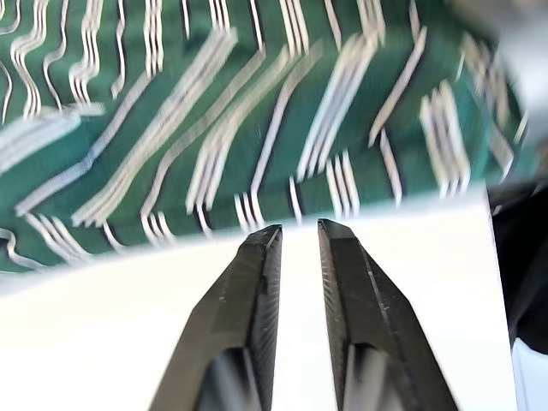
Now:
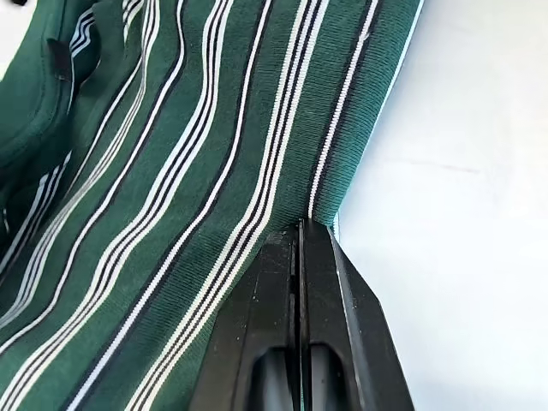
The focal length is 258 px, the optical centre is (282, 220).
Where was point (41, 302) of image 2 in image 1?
out of view
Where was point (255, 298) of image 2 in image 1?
on the gripper
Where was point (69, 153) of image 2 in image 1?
out of view
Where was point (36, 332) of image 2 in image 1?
out of view
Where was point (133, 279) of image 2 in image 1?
out of view
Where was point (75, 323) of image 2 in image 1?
out of view
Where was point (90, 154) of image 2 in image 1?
out of view
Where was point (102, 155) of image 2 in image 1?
out of view
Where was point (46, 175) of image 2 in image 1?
out of view
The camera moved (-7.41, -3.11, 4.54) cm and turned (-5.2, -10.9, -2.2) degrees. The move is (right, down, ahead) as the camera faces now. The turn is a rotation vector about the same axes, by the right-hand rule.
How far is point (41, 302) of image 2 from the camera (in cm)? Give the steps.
In image 1: out of view, so can't triangulate
Depth by eye ≈ 14.3 cm
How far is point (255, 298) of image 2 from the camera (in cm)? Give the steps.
In image 1: it moves with the camera, so can't triangulate
Depth by eye ≈ 6.0 cm
